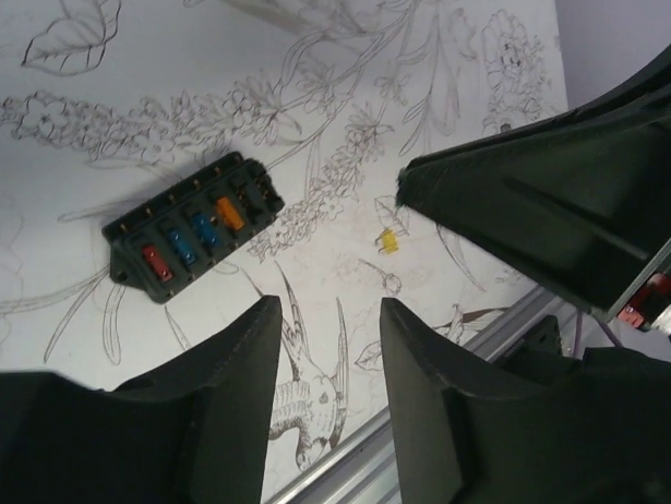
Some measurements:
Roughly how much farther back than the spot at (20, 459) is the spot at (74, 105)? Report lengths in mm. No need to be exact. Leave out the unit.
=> 189
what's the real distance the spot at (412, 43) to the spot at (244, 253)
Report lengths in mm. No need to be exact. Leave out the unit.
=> 247
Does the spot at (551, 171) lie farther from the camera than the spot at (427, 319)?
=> No.
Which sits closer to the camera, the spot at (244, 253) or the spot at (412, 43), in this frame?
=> spot at (244, 253)
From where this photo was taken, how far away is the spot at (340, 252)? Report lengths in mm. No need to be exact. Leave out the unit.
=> 333
